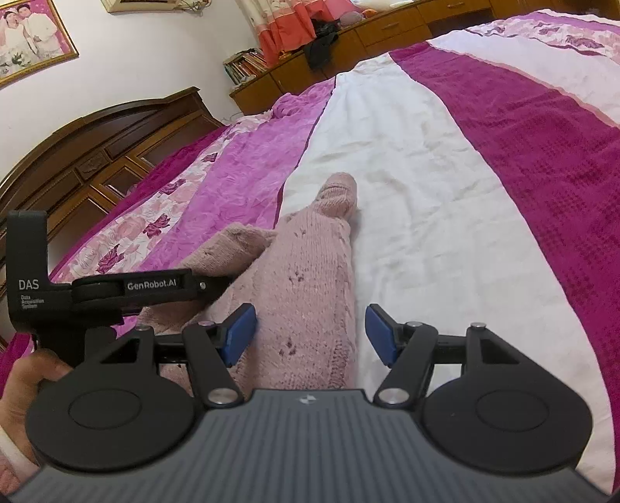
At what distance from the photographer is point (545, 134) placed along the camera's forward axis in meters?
0.223

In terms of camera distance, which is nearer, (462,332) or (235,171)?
(462,332)

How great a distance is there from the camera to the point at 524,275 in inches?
6.14

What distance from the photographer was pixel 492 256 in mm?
184

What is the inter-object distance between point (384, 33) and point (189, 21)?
5.808 feet

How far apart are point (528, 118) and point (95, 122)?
5.212 feet

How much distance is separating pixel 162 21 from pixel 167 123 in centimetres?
118.2

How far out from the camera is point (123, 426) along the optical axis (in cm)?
4.1

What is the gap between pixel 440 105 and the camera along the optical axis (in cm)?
40.3

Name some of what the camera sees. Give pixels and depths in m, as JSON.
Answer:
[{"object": "wooden headboard", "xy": [97, 154], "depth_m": 1.037}]

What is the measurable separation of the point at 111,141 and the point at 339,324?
4.898 feet

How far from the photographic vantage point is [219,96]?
2.119 m

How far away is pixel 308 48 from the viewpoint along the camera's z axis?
186.4cm

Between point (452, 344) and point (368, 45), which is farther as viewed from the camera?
point (368, 45)

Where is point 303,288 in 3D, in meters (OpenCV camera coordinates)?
(-0.003, 0.025, 0.155)

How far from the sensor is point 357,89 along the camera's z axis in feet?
2.619

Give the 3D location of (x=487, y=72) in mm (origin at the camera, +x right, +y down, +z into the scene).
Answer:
(356, -339, 416)

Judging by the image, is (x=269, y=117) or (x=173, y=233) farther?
(x=269, y=117)
